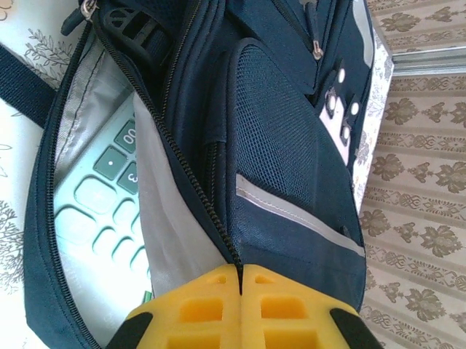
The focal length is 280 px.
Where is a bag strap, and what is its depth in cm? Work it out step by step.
Position in the image: (25, 91)
Opposite edges: (8, 102), (33, 72)
Size in pixels = √((33 - 8)² + (102 - 72)²) = 39 px
Actual size ≈ 2.4 cm
Depth = focal length · actual size / size in pixels = 280 · 2.4 / 39 = 17.2 cm
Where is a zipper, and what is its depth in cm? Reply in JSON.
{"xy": [63, 94], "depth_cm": 17.2}
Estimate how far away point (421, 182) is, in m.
0.641
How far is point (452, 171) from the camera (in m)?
0.606
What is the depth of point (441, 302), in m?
0.581
